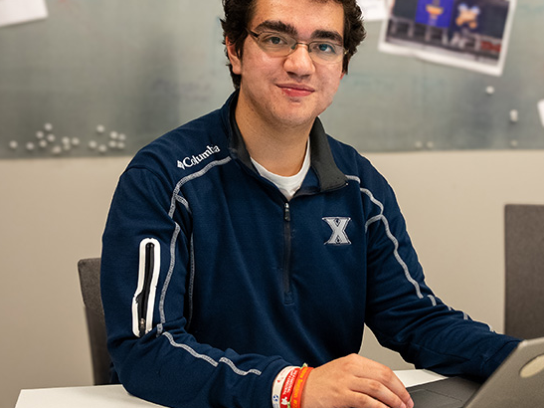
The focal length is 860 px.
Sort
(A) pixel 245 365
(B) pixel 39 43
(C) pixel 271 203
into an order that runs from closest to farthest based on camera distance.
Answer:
(A) pixel 245 365, (C) pixel 271 203, (B) pixel 39 43

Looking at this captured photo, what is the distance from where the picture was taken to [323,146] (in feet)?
5.08

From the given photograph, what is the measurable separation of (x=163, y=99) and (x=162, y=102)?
1 centimetres

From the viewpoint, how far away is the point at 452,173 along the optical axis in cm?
295

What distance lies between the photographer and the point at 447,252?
298 centimetres

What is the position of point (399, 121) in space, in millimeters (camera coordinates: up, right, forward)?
(282, 438, 2923)

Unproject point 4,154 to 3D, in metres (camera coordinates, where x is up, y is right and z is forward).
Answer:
(0.16, -0.85, 2.80)

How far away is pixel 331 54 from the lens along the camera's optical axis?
58.3 inches

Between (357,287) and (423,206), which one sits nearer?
(357,287)

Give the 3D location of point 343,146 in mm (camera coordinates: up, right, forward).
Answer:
(107, 134, 1603)

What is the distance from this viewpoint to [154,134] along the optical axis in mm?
2842

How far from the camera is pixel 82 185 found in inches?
111

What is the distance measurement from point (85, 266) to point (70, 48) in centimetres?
131

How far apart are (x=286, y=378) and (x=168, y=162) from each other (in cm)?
43

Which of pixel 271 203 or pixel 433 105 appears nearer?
pixel 271 203

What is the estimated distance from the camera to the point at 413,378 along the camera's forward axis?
1.32 m

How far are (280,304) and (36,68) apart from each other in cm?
164

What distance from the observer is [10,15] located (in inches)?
109

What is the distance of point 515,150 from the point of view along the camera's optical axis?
296 centimetres

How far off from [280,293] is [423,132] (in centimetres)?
160

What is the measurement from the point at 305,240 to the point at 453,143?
1603 millimetres

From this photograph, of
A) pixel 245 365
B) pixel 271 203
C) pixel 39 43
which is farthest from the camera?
pixel 39 43
